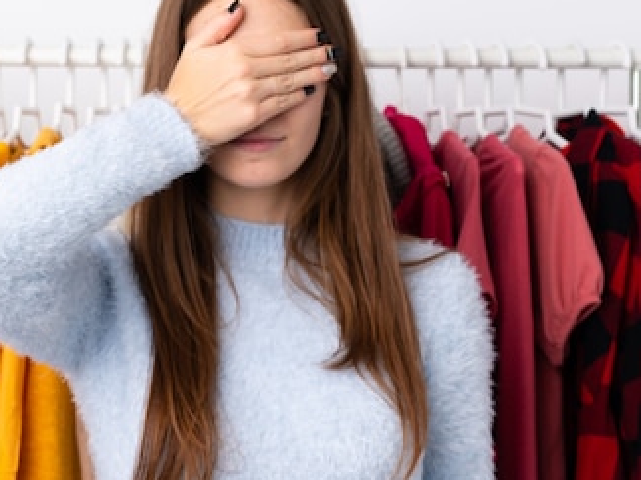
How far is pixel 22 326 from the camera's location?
113 cm

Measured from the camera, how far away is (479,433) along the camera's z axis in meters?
1.33

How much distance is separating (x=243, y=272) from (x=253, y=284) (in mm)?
19

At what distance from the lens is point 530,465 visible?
62.6 inches

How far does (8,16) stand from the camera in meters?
2.24

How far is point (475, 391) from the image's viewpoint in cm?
133

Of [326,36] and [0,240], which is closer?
[0,240]

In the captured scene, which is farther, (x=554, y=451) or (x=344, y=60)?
(x=554, y=451)

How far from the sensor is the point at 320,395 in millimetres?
1236

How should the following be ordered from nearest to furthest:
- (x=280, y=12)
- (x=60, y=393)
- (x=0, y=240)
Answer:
(x=0, y=240) → (x=280, y=12) → (x=60, y=393)

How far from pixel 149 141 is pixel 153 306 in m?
0.21

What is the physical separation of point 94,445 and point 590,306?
2.31 ft

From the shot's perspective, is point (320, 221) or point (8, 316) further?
point (320, 221)

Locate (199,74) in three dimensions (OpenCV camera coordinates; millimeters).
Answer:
(-118, -161, 1156)

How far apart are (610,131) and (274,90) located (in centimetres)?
72

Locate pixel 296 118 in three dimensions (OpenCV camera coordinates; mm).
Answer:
(-25, -127, 1246)

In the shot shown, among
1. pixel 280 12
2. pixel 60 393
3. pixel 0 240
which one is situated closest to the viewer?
pixel 0 240

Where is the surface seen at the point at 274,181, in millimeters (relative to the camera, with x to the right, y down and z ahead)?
(-48, -61, 1250)

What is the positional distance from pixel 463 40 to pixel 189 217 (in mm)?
1140

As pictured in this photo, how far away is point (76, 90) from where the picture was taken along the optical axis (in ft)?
7.33

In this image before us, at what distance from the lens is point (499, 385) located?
63.6 inches

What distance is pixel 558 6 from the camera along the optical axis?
235 cm

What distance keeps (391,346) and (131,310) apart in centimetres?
28
